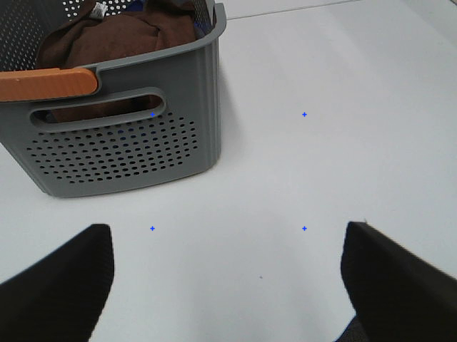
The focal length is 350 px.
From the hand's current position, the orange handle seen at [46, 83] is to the left.
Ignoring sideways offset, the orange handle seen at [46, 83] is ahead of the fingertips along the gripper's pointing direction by 18.3cm.
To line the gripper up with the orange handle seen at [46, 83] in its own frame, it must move 2.6cm up.
